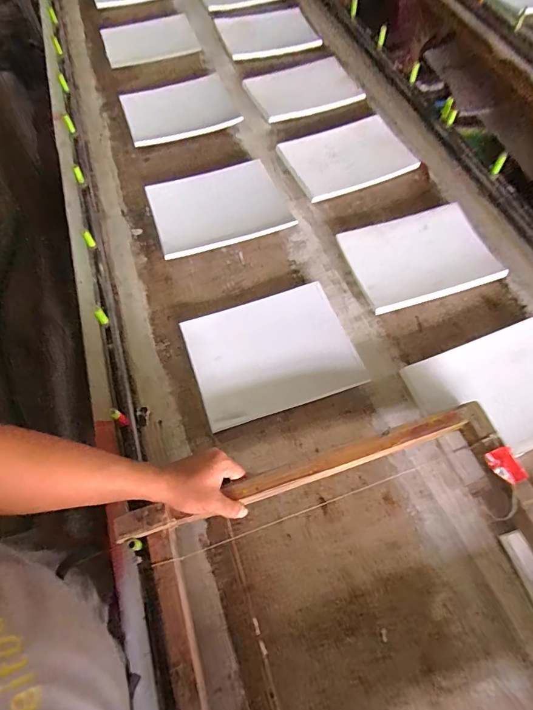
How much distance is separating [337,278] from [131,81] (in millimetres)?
782

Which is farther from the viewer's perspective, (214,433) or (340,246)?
(340,246)

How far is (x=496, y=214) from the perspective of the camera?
833 mm

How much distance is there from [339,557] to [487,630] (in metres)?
0.197

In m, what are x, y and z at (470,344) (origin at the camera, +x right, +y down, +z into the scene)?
(0.341, -0.018, 0.684)

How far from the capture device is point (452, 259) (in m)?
0.781

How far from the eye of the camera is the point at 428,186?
87.4 cm

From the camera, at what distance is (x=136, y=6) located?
121.2 centimetres

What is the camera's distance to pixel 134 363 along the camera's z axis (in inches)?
28.08

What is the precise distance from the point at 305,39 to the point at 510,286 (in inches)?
34.81

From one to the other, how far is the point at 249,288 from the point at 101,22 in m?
0.997

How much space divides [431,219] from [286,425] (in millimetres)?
516

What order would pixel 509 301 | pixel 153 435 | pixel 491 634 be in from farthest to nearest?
pixel 509 301 > pixel 153 435 > pixel 491 634

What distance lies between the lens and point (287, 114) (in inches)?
38.55

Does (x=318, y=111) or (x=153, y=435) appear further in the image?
(x=318, y=111)

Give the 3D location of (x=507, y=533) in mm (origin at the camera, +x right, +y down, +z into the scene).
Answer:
(330, 244, 561)

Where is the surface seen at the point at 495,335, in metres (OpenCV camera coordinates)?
(0.382, -0.032, 0.686)

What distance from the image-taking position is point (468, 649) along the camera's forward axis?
0.513 m

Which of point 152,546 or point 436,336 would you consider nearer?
point 152,546

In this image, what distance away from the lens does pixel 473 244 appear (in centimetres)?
79.0

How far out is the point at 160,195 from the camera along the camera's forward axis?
0.876 meters

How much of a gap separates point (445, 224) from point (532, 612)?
2.149 feet

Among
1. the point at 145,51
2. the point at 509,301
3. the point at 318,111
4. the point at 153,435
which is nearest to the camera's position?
the point at 153,435
